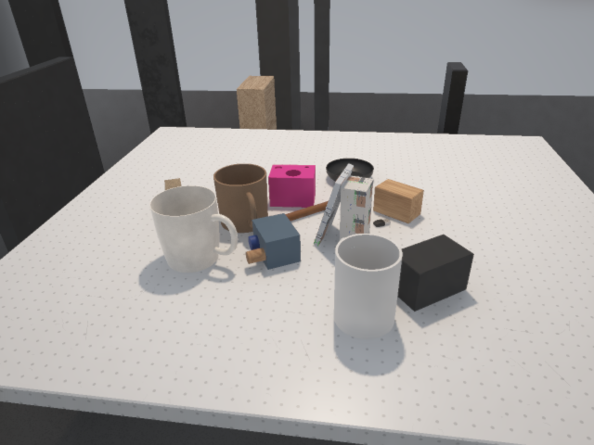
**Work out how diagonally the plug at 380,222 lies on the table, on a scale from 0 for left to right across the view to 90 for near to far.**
Roughly 20 deg.

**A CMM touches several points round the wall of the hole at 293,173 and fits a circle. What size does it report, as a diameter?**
Roughly 1.2 inches.

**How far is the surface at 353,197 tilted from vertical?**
Roughly 0 deg.

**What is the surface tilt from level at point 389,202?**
Roughly 90 deg.

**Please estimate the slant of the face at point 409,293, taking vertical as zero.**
Roughly 0 deg.

